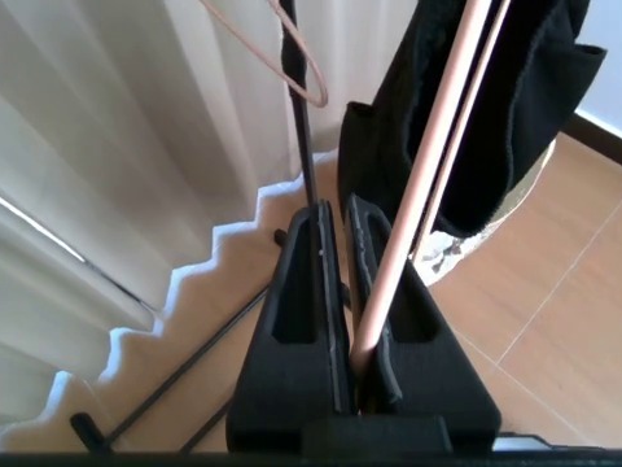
Which lies at the greater depth: pixel (202, 265) or pixel (127, 148)?
=> pixel (202, 265)
Tell me which of pixel (31, 415) and pixel (224, 245) sits nearer to the lens.
=> pixel (31, 415)
I need to know: is pixel (557, 155) nearer the camera than pixel (258, 82) is?
=> no
